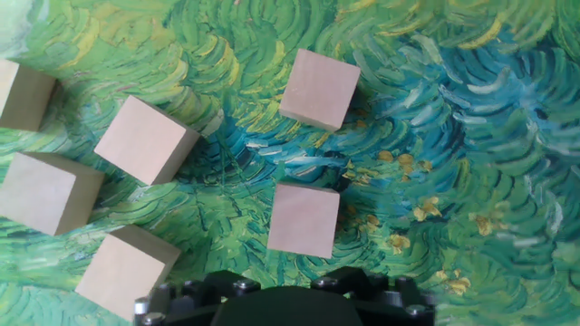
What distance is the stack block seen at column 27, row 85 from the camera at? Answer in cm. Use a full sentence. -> The distance between the lens and the stack block seen at column 27, row 85 is 38.1cm.
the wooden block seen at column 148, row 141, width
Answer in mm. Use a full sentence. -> A gripper closing on the wooden block seen at column 148, row 141 needs an opening of about 73mm.
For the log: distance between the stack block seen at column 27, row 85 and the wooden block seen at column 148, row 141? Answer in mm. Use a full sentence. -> The Euclidean distance from the stack block seen at column 27, row 85 to the wooden block seen at column 148, row 141 measures 130mm.
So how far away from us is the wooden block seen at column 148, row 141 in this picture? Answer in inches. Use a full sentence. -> Along the camera's viewing axis, the wooden block seen at column 148, row 141 is 14.3in out.
